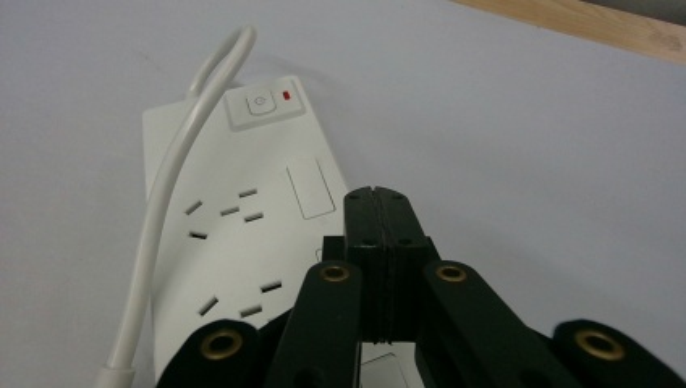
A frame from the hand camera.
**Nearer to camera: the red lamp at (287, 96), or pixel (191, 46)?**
red lamp at (287, 96)

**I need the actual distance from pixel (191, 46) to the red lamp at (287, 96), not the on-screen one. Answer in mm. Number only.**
118

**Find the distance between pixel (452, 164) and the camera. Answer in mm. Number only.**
191

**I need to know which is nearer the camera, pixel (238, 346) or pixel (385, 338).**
pixel (238, 346)

